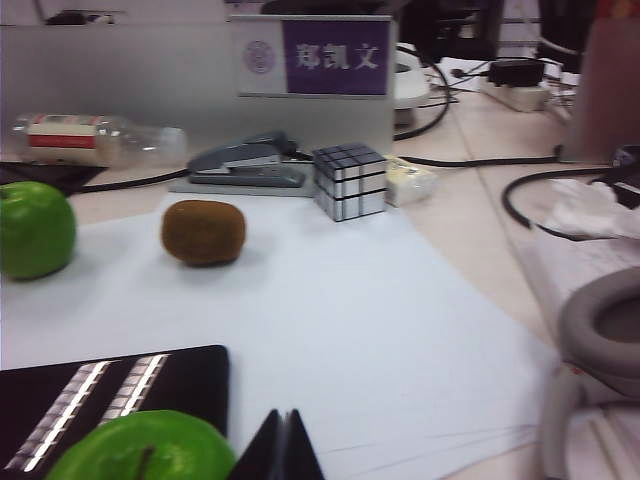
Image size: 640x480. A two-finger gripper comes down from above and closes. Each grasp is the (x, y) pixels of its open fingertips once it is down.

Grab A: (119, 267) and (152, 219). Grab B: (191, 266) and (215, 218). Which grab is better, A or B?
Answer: B

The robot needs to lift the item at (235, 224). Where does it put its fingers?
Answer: [[150, 244], [257, 229]]

